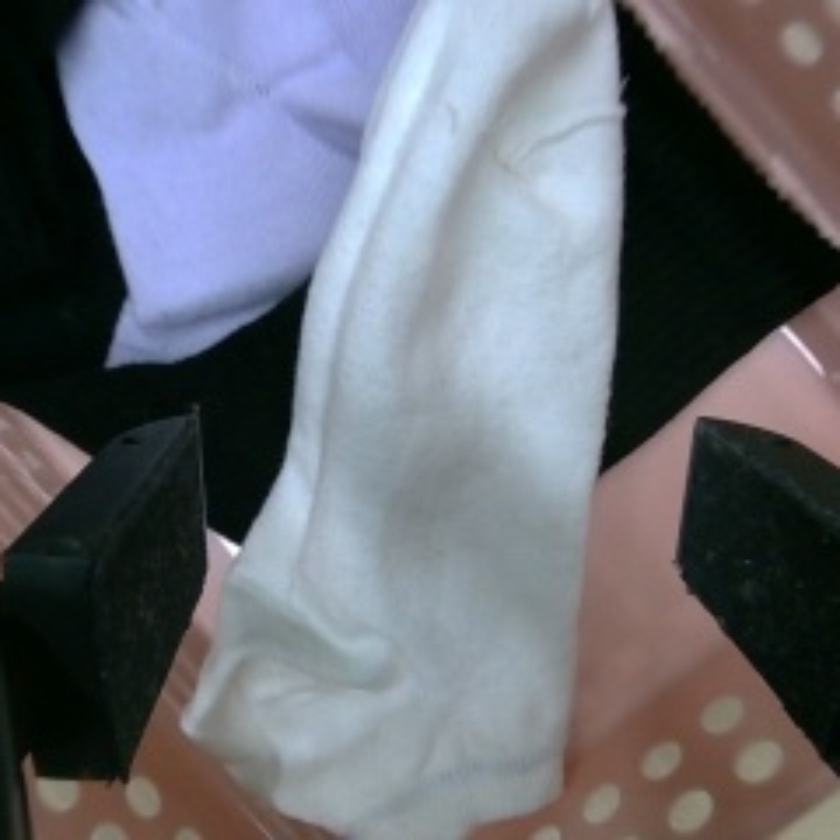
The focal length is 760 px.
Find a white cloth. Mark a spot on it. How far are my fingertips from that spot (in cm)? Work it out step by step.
Where the fingertips would meet: pixel (436, 464), depth ≈ 11.2 cm
White cloth: pixel (379, 708), depth ≈ 15.3 cm
Ahead = object depth - fingertip depth = 15.3 - 11.2 = 4.1 cm
Right of the fingertips ≈ -0.8 cm
Down from the fingertips ≈ 5.2 cm
Straight-line distance = sqrt(ahead^2 + right^2 + down^2) = sqrt(4.1^2 + (-0.8)^2 + 5.2^2) = 6.7 cm
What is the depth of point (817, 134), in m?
0.146
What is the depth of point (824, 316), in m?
0.157
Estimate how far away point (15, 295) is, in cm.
16.0
